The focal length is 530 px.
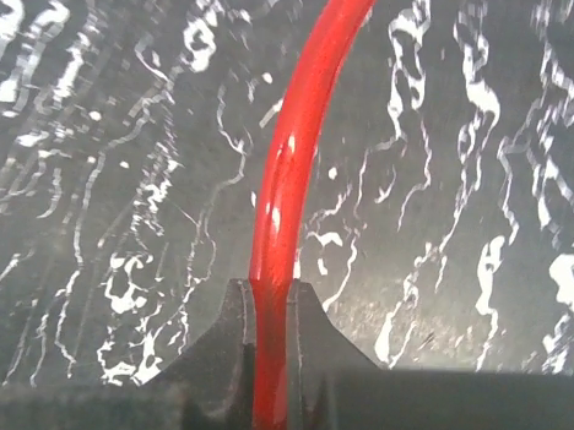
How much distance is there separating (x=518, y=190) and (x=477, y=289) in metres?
0.076

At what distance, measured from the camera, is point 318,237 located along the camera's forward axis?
37.3cm

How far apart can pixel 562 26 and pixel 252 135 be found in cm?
24.4

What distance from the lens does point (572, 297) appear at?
34.8cm

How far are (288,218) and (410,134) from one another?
26.8 centimetres

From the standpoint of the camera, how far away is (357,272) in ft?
1.196

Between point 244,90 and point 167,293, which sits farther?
point 244,90

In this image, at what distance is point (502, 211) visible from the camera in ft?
1.201

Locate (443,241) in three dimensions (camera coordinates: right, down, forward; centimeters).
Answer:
(10.7, 1.9, 36.5)

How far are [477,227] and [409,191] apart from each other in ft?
0.172

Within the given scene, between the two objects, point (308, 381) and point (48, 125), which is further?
point (48, 125)

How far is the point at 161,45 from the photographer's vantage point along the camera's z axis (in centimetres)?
42.1

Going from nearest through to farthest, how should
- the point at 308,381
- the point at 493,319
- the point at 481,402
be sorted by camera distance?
the point at 481,402 → the point at 308,381 → the point at 493,319

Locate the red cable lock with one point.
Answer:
[287, 181]

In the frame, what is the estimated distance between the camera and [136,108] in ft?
1.343

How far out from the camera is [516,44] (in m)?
0.395

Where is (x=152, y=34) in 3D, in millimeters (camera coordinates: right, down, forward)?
(-107, -143, 424)

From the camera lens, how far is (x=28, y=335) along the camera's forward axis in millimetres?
374
